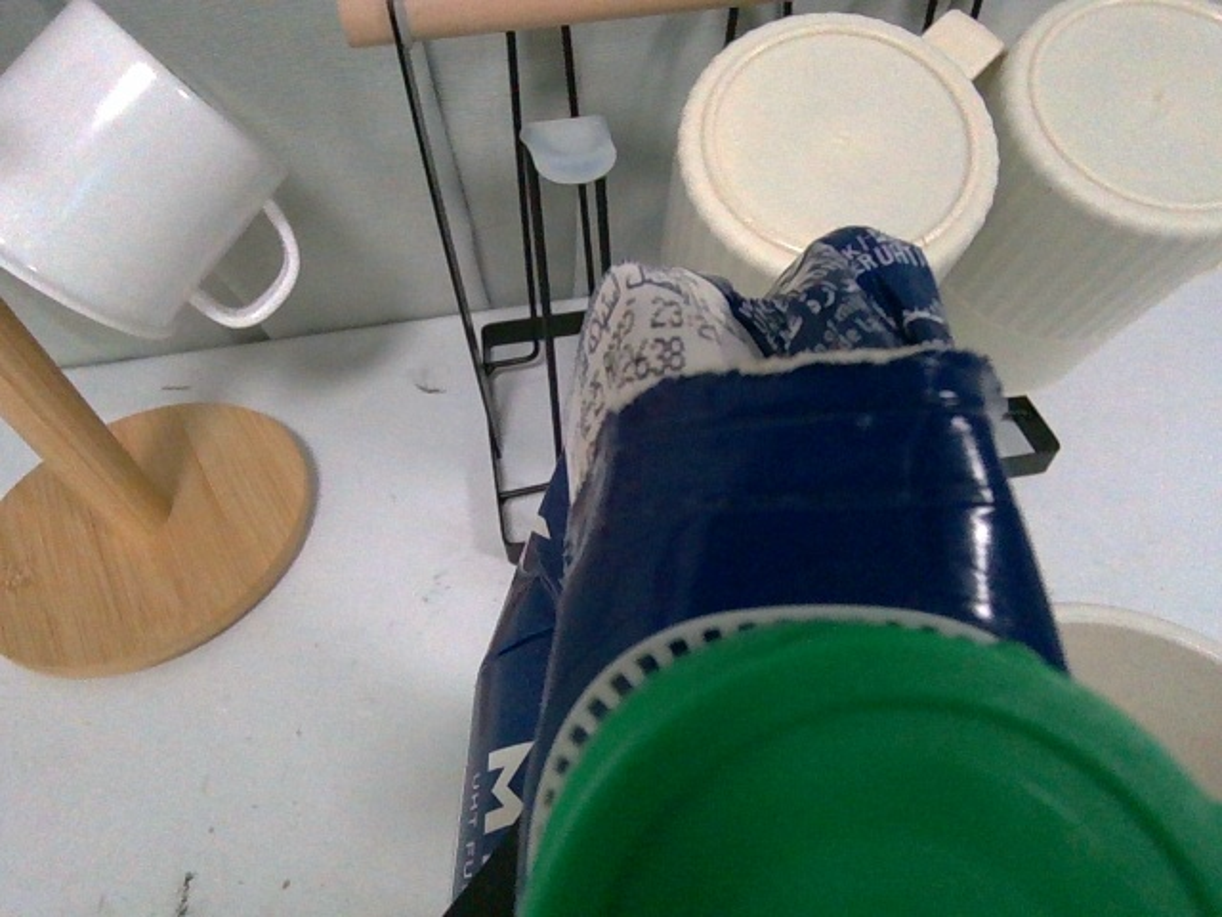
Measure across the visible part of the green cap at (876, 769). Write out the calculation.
Real span ≈ 4.3 cm
Endpoints: (573, 769), (1179, 769)
Span in pixels = 1179 − 573 = 606 px
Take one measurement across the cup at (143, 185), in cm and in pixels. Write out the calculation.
Real span ≈ 6.5 cm
Endpoints: (51, 295), (210, 107)
Span in pixels = √((210 − 51)² + (295 − 107)²) = 246 px
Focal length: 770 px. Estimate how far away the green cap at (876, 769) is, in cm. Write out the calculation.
Distance from the camera = focal length × real span ÷ span in pixels = 770 × 4.3 ÷ 606 = 5.5 cm
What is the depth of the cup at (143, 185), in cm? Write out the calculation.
Distance from the camera = focal length × real span ÷ span in pixels = 770 × 6.5 ÷ 246 = 20.3 cm
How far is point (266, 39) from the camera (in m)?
0.246
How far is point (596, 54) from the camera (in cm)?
26.1
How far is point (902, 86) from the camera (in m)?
0.179
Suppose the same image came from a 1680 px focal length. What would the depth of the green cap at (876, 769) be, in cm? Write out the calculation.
Distance from the camera = focal length × real span ÷ span in pixels = 1680 × 4.3 ÷ 606 = 11.9 cm
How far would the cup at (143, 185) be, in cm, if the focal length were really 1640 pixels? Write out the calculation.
Distance from the camera = focal length × real span ÷ span in pixels = 1640 × 6.5 ÷ 246 = 43.3 cm
